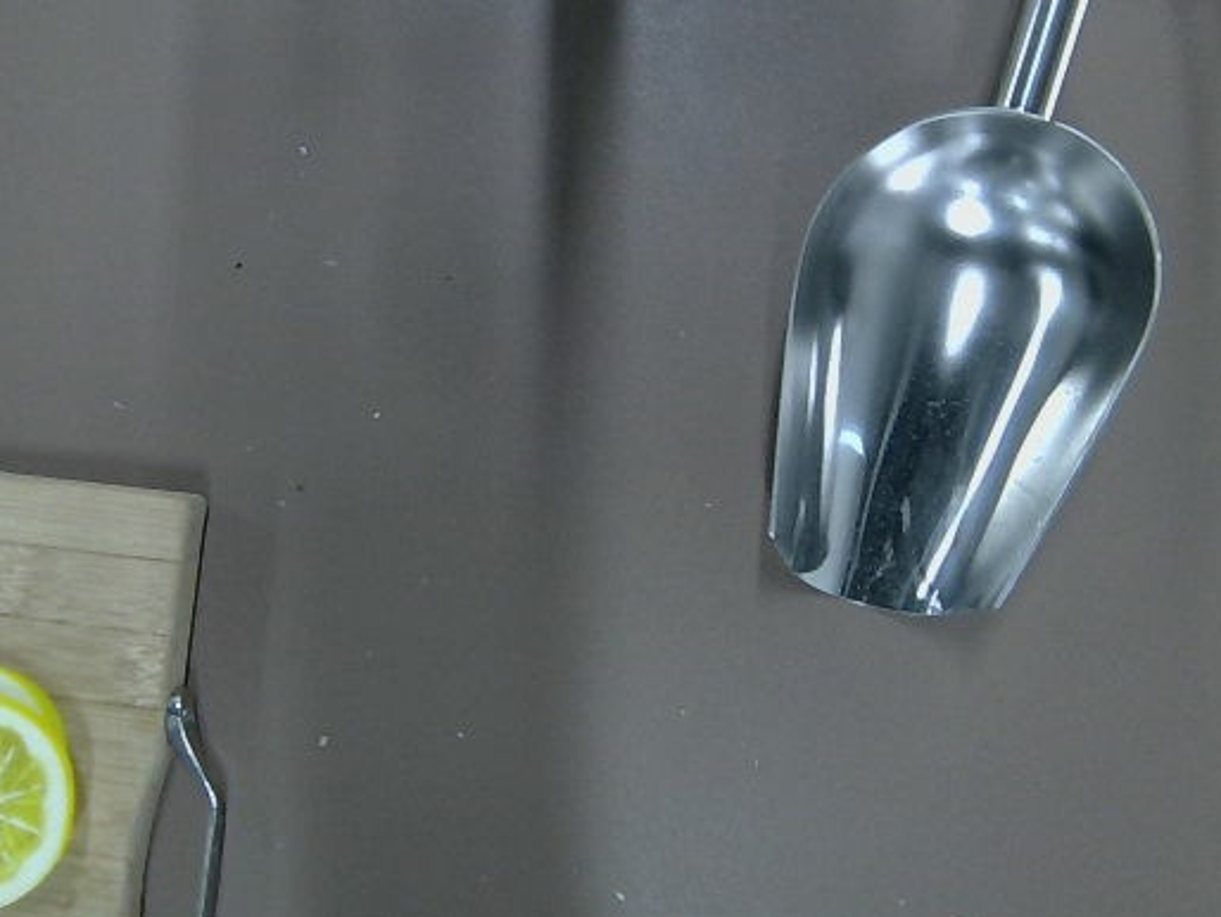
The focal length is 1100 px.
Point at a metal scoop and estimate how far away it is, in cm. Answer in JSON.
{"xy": [970, 359], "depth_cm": 31.6}
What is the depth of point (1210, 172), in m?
0.345
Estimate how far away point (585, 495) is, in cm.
34.8
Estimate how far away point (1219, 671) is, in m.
0.332
